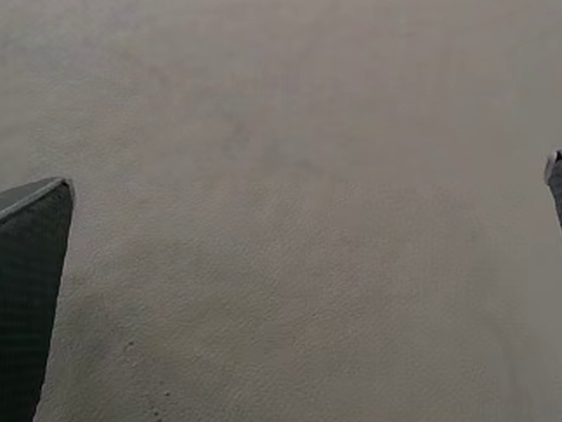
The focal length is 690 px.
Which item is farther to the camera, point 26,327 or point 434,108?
point 434,108

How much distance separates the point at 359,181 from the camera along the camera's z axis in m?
0.129

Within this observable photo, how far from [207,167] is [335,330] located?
0.121 ft

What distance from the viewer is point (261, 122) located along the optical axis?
0.132 m

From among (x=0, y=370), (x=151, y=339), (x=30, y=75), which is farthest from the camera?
(x=30, y=75)

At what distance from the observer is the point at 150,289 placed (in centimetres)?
11.1

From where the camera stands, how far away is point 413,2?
0.160m

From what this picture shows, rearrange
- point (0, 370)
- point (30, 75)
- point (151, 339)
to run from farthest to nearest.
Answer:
point (30, 75)
point (151, 339)
point (0, 370)

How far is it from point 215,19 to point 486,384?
0.088 metres

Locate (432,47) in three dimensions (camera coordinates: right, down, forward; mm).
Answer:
(34, -37, 153)

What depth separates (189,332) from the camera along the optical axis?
0.355ft

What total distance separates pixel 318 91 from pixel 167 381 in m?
0.066

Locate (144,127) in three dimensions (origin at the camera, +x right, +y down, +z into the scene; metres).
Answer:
(-0.025, -0.016, 0.126)

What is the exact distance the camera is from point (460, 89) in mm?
147

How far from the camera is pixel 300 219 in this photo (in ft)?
0.403

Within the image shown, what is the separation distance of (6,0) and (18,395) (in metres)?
0.089

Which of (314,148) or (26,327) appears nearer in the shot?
(26,327)

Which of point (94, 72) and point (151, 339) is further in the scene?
point (94, 72)

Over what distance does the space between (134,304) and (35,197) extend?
0.028 metres

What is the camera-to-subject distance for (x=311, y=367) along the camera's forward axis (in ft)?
0.360

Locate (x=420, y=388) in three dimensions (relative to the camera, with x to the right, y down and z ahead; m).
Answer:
(0.022, 0.028, 0.111)

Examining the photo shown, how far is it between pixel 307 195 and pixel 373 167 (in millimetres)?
15

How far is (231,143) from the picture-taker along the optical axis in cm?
12.8
